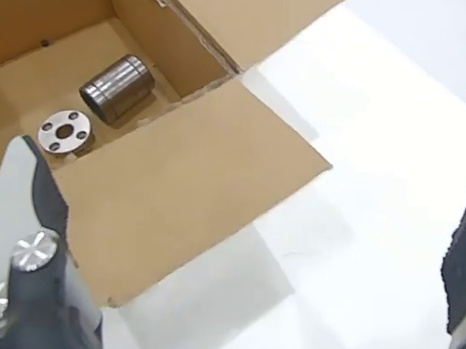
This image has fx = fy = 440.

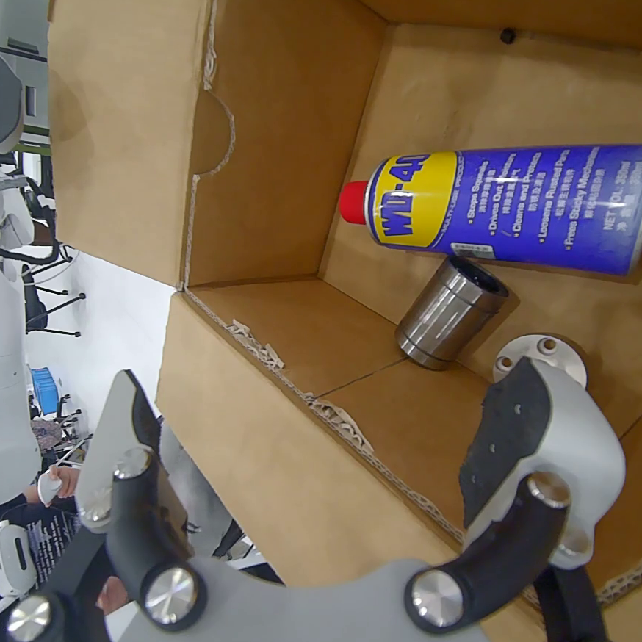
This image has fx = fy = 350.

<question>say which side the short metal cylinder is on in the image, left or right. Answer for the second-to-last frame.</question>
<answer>Left.</answer>
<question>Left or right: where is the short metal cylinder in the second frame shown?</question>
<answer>Right.</answer>
